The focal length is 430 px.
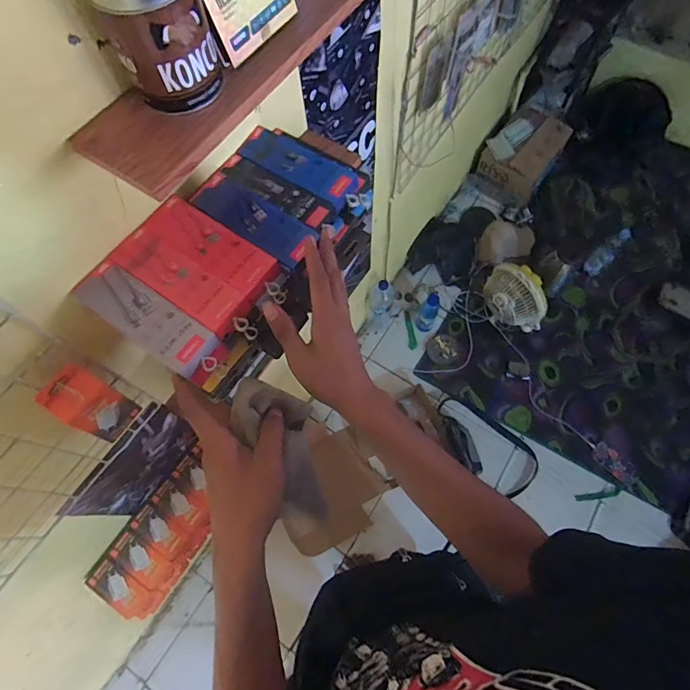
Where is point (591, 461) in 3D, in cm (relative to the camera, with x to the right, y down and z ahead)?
(85.2, 40.2, 147.5)

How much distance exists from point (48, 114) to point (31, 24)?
58mm

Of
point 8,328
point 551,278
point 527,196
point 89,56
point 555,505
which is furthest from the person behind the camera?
point 527,196

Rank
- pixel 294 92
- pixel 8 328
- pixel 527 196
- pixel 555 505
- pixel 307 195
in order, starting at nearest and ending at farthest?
pixel 8 328 → pixel 307 195 → pixel 294 92 → pixel 555 505 → pixel 527 196

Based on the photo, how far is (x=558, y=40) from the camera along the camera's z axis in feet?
6.161

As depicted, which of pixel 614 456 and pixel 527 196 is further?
pixel 527 196

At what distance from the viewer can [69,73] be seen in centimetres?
33.7

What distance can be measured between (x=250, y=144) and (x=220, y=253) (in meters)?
0.187

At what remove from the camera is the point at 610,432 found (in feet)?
5.079

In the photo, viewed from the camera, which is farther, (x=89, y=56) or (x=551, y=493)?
(x=551, y=493)

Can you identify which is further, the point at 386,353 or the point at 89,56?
the point at 386,353

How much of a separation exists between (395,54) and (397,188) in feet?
1.321

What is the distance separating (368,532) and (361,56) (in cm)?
127.7

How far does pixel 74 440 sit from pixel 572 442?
1509 mm

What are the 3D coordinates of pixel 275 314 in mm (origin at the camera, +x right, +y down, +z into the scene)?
(-69, -30, 418)

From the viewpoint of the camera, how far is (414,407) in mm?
1518

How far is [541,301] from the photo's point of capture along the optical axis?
149.4 cm

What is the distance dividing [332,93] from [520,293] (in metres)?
1.052

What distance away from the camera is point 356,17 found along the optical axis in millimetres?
634

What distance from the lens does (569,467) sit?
1.469m

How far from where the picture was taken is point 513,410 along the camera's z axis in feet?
5.056

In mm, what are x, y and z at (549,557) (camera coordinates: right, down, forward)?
(189, 197, 396)

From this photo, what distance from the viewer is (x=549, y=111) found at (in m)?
2.093
